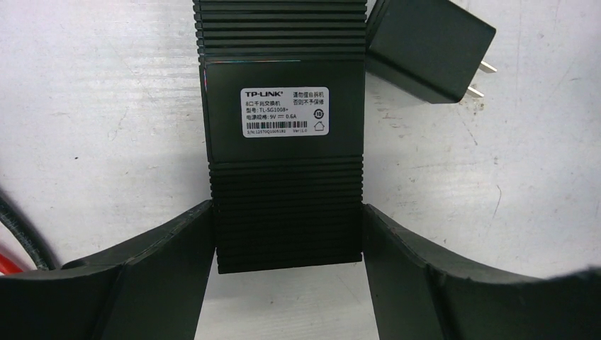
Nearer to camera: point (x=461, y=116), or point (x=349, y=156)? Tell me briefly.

The nearer one is point (x=349, y=156).

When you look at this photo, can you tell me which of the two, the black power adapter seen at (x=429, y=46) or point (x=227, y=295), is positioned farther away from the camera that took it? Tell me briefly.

That would be point (x=227, y=295).

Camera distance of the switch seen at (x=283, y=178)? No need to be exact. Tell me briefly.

The depth is 0.13 m.

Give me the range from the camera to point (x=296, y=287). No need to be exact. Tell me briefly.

Somewhere near 0.17 m.

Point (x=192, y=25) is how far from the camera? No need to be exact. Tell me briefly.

The depth is 0.14 m.

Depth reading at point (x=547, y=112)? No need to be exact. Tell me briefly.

That's 0.17 m.

